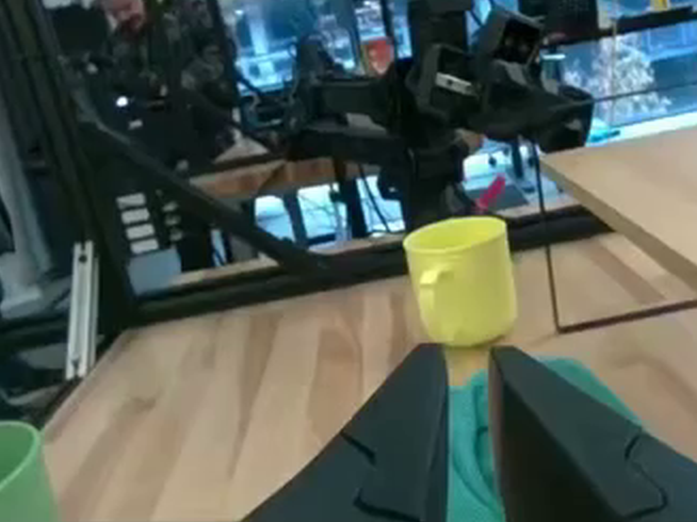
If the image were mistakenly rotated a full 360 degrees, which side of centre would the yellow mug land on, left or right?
right

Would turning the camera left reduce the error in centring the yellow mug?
no

